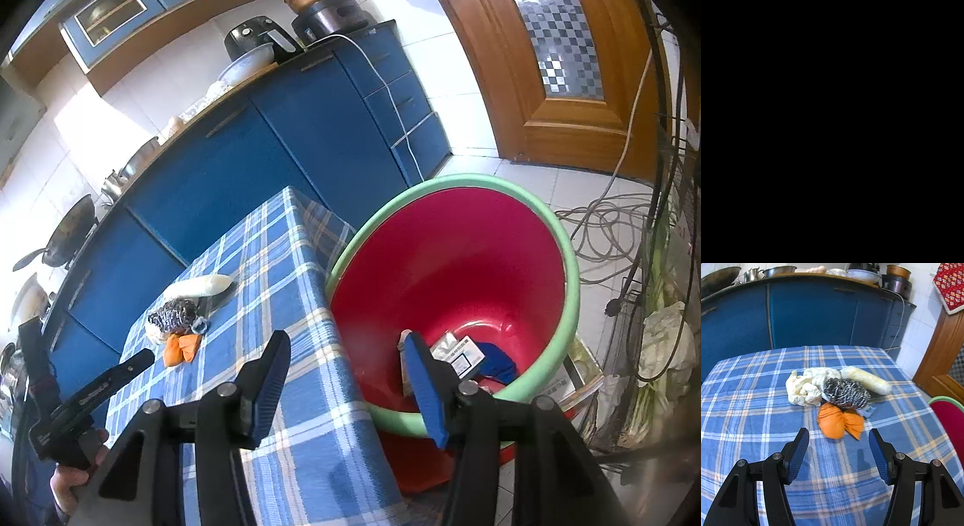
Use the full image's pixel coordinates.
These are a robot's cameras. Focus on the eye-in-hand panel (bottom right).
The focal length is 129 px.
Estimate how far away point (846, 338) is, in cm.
71.8
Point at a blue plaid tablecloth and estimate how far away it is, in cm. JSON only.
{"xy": [738, 421], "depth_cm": 16.0}
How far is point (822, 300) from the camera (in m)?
0.46
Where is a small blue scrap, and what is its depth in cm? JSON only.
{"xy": [868, 412], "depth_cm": 19.5}
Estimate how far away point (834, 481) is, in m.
0.13
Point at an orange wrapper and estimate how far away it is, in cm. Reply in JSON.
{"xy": [841, 423], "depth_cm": 16.3}
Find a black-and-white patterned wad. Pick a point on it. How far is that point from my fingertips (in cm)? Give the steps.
Where the fingertips would meet: pixel (839, 430), depth ≈ 13.1 cm
Black-and-white patterned wad: pixel (847, 393), depth ≈ 16.5 cm
Ahead = object depth - fingertip depth = 16.5 - 13.1 = 3.4 cm
Right of the fingertips ≈ 0.9 cm
Down from the fingertips ≈ -4.0 cm
Distance = sqrt(ahead^2 + right^2 + down^2) = sqrt(3.4^2 + 0.9^2 + (-4.0)^2) = 5.3 cm
